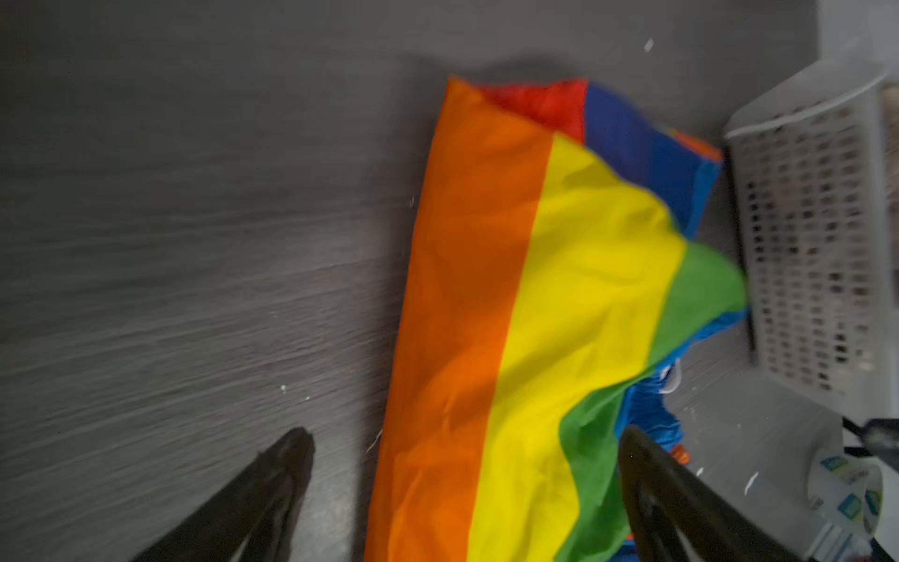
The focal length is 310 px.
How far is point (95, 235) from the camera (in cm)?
12.8
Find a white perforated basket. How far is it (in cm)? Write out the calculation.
Location: (806, 135)
Edges: (801, 71), (824, 405)
Apparent size = √((824 − 801)² + (405 − 71)²) = 335 px
Actual size ≈ 28.8 cm
Distance = focal length × actual size / apparent size = 310 × 28.8 / 335 = 26.7 cm
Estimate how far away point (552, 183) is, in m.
0.143
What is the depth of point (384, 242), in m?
0.180
